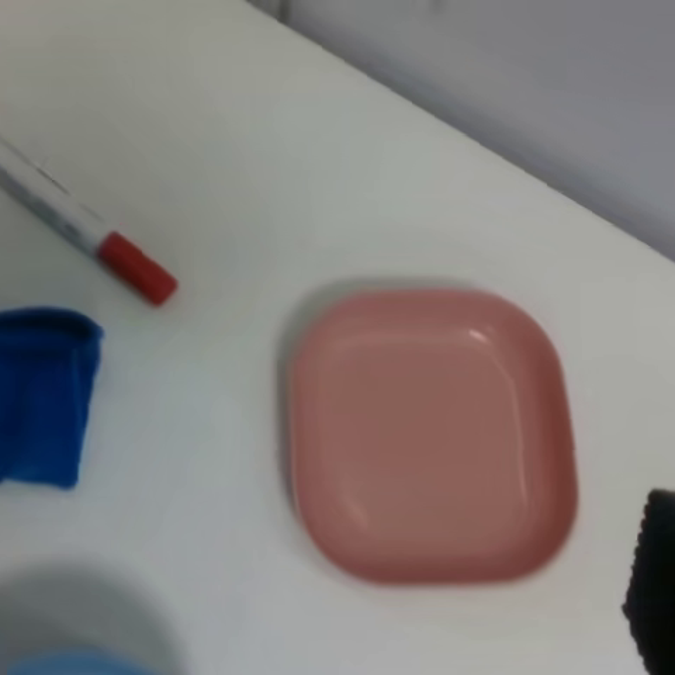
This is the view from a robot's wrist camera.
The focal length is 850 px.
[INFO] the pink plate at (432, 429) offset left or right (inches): right by 3.0
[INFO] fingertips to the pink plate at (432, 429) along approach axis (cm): 25.0
